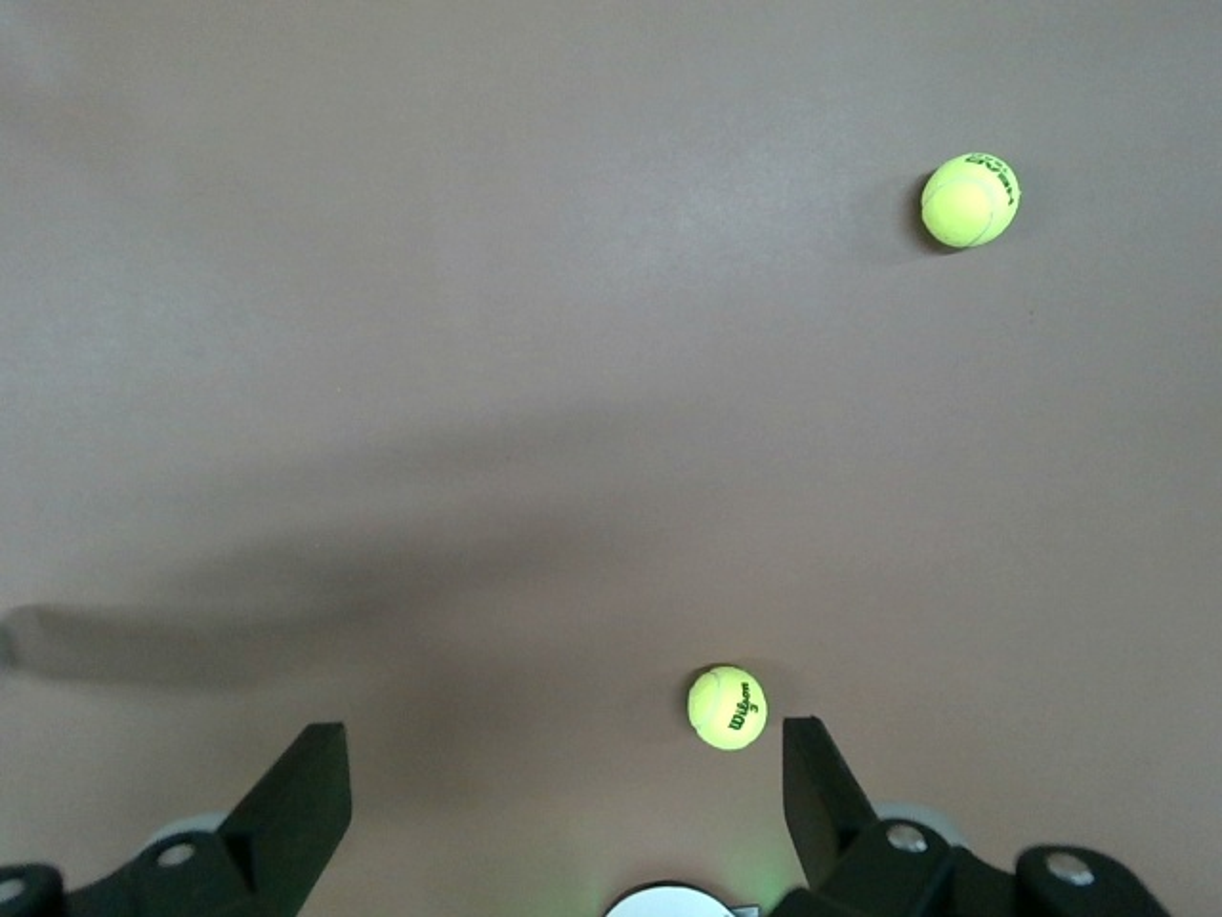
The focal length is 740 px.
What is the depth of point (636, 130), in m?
0.570
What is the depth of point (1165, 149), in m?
0.564
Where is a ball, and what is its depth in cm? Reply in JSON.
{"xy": [969, 199], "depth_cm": 52.5}
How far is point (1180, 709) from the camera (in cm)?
66.5
